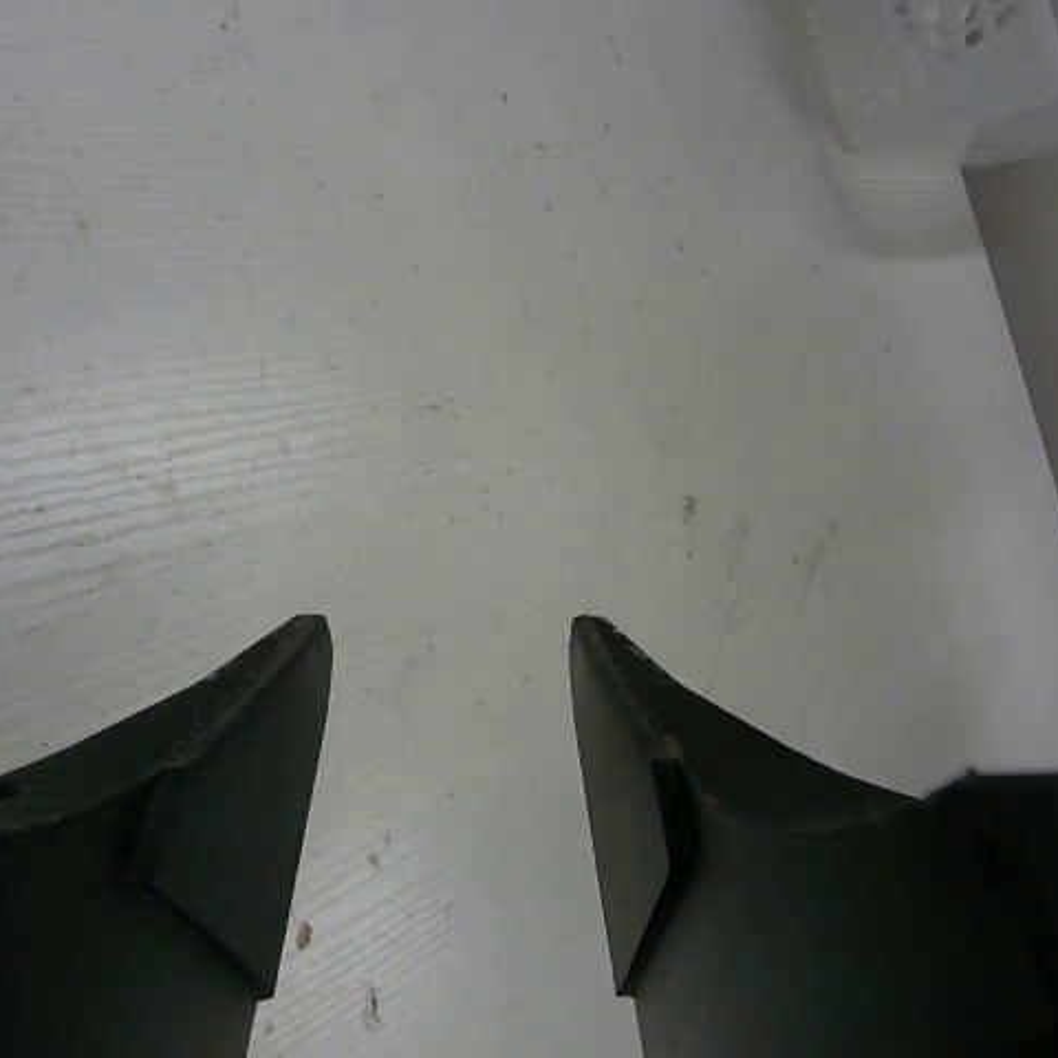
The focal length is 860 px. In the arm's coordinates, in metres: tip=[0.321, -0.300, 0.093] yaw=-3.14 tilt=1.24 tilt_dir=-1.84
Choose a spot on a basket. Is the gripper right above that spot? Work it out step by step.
Basket: at (977, 82)
Where the gripper would land: (260, 676)
Gap right in the image ≈ 0.290 m
Gap up in the image ≈ 0.281 m
Image right, in the arm's axes = (cos(yaw), sin(yaw)) = (cos(-3.14), sin(-3.14)) = (-1.000, -0.002)
Image up, in the arm's axes = (-sin(yaw), cos(yaw)) = (0.002, -1.000)
Move = gap right × image right + gap up × image up = 0.290 × (-1.000, -0.002) + 0.281 × (0.002, -1.000) = (-0.289, -0.282) m
Goal = tip + move = (0.321, -0.300) + (-0.289, -0.282) = (0.032, -0.582) m
Length of the move = √((-0.289)² + (-0.282)²) = 0.404 m
Lined up (within 0.02 m)? 0.404 ≥ 0.02, so no
